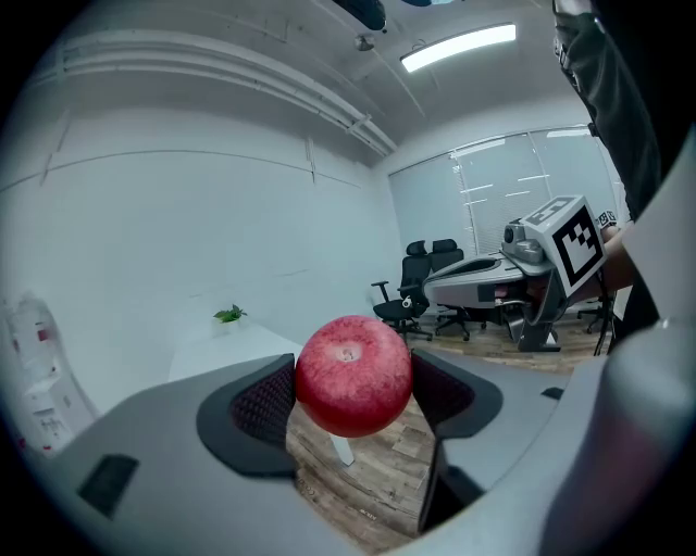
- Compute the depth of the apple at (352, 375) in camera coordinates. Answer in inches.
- About 2.6 in from the camera.
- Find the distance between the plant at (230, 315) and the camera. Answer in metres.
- It's about 0.917 m away.
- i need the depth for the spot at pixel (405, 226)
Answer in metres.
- Around 2.515 m.
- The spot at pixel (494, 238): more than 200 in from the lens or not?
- no
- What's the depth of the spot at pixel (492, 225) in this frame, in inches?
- It's roughly 68.0 in from the lens.
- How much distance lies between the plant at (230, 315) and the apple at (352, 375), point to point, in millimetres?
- Looks like 1175 mm.
